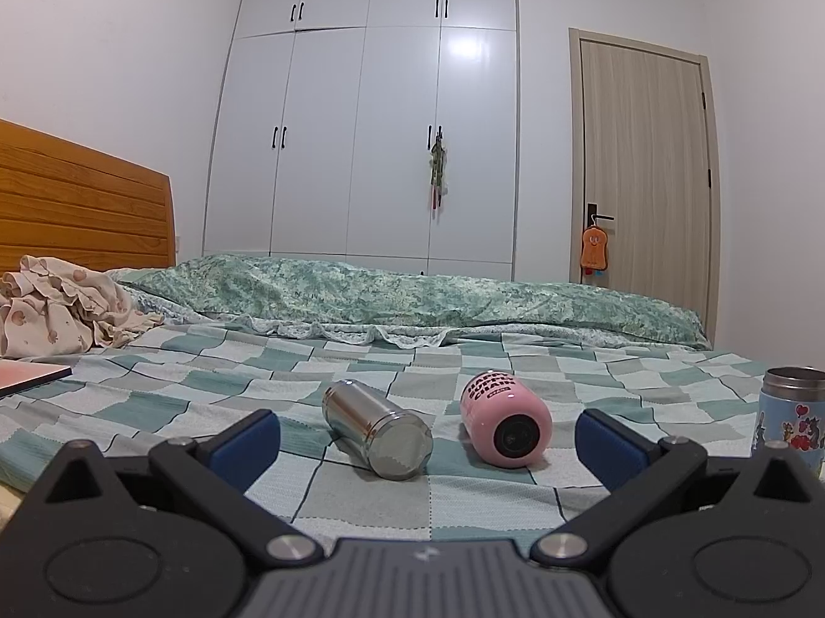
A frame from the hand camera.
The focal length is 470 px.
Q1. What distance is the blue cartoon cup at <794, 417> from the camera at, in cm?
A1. 31.0 centimetres or so.

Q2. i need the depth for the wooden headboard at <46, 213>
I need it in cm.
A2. The wooden headboard at <46, 213> sits about 116.1 centimetres away.

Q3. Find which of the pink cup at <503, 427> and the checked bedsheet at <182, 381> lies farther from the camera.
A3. That would be the checked bedsheet.

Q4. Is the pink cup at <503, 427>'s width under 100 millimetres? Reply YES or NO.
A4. YES

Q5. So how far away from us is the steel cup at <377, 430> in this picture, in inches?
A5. About 15.6 inches from the camera.

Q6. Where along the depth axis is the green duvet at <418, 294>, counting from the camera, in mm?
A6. 1300 millimetres from the camera.

